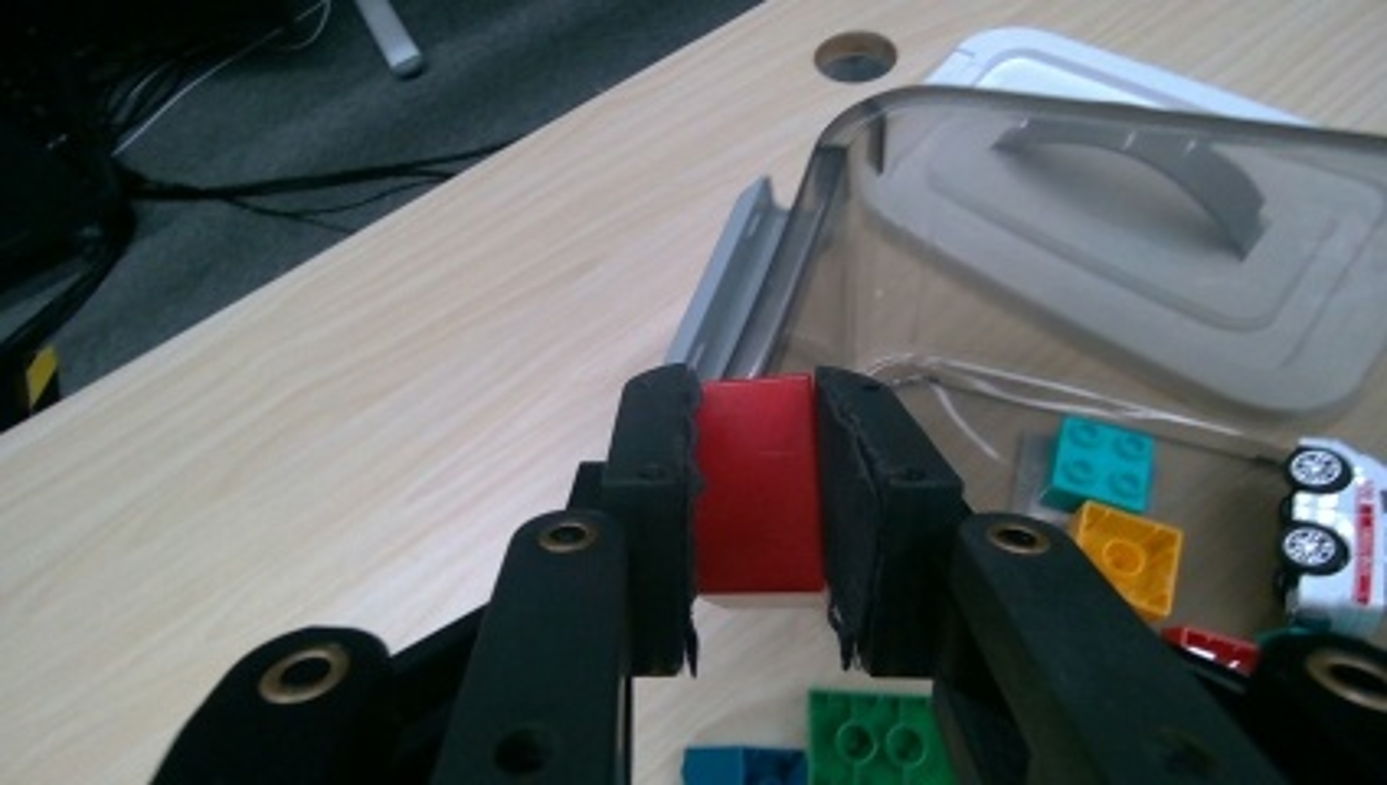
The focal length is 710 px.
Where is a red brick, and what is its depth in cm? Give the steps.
Location: (754, 482)
Endpoints: (750, 379), (762, 592)
Span in pixels = √((762 − 750)² + (592 − 379)²) = 213 px
Physical span ≈ 3.2 cm
Depth = focal length × physical span ÷ span in pixels = 710 × 3.2 ÷ 213 = 10.7 cm
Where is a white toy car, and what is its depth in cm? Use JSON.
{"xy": [1329, 524], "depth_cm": 22.5}
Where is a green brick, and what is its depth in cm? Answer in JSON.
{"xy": [875, 737], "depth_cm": 23.4}
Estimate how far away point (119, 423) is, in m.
0.374
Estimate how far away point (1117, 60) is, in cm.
38.6
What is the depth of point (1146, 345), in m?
0.306
